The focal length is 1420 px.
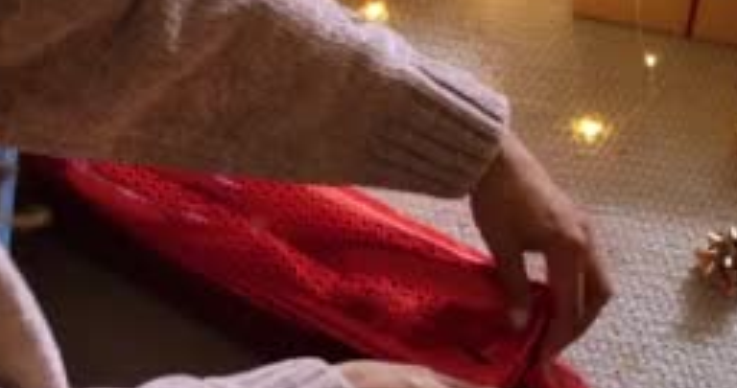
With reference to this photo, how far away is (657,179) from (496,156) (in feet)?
0.86

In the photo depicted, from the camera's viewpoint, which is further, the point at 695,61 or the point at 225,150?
the point at 695,61

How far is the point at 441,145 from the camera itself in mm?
849

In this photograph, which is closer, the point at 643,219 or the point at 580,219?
the point at 580,219

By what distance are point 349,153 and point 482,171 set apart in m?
0.08

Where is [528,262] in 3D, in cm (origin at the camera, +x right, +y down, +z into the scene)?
(12, 5, 103)

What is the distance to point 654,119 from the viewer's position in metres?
1.12

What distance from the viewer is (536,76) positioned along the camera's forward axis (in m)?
1.15

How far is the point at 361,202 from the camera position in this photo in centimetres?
99

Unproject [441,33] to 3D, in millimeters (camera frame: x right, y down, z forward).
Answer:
(61, -134, 1182)

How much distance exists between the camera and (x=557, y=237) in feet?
2.87

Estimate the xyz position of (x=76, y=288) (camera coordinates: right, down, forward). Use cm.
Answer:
(-21, 7, 102)

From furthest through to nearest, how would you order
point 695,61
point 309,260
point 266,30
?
point 695,61 → point 309,260 → point 266,30

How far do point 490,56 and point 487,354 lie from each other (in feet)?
1.03

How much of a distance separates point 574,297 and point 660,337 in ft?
0.46

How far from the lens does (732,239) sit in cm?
101

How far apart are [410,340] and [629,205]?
23 cm

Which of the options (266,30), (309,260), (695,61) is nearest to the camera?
(266,30)

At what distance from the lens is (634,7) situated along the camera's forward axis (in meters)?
1.15

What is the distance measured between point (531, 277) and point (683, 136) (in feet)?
0.67

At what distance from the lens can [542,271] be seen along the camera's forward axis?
3.34 ft

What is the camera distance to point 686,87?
3.72 ft

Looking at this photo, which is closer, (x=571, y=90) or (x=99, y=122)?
(x=99, y=122)
